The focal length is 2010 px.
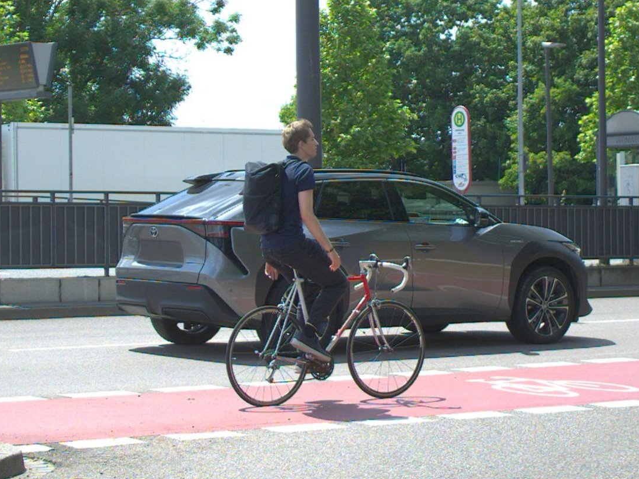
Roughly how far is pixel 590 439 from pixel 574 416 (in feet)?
3.66

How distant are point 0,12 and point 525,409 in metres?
44.9

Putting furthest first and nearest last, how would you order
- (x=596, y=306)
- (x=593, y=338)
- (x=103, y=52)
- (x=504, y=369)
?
(x=103, y=52)
(x=596, y=306)
(x=593, y=338)
(x=504, y=369)

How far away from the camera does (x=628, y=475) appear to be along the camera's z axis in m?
10.8

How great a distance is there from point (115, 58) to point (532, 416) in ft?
197

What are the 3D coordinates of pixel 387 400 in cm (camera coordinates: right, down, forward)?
(47, 111, 1398)

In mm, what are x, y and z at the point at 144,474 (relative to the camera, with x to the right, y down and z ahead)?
(-935, 1241, 10720)

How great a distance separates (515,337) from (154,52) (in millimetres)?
53153

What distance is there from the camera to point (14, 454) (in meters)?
10.6

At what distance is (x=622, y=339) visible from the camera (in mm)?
19952

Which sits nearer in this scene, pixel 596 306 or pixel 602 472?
pixel 602 472

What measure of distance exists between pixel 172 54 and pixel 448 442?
59312 mm

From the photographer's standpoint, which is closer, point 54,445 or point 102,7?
point 54,445

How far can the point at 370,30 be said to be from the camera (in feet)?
209

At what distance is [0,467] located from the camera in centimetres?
1015

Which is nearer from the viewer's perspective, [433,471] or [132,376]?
[433,471]

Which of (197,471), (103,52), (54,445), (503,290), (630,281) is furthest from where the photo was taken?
(103,52)

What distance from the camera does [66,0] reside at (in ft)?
235

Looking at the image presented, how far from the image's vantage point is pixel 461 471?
10858mm

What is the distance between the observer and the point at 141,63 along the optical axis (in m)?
70.4

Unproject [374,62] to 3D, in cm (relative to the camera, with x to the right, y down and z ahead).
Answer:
(174, -557, 6369)

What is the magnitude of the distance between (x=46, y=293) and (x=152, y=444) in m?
10.3

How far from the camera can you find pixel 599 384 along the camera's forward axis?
15.5 m
